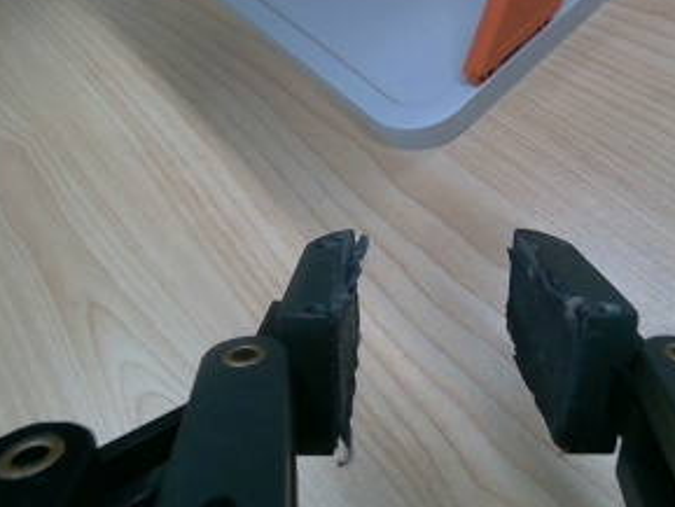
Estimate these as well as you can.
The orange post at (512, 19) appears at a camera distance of 148 millimeters.
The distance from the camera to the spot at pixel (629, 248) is 136 millimeters.
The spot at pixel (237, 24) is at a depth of 239 millimeters.
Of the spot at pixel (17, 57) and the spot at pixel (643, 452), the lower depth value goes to the spot at pixel (643, 452).
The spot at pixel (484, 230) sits 155 millimeters from the camera.
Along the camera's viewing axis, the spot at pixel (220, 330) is 177 millimeters out.
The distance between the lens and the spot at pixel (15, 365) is 205 millimeters.
